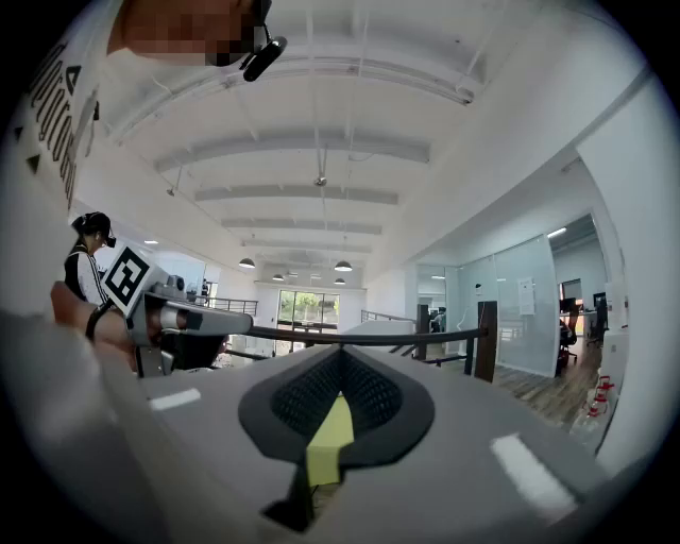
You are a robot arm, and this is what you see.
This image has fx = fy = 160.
depth reading for the spot at pixel (436, 255) = 4.03 metres.
d(the spot at pixel (404, 302), the spot at pixel (436, 255)) = 1.61 metres.
the spot at pixel (311, 165) observed depth = 2.85 metres.
range offset the spot at pixel (308, 241) behind the spot at pixel (404, 302) = 2.21 metres.
d(the spot at pixel (310, 317), the spot at pixel (311, 165)) = 5.28 metres.
the spot at pixel (310, 317) depth (from camera) = 6.20 metres.
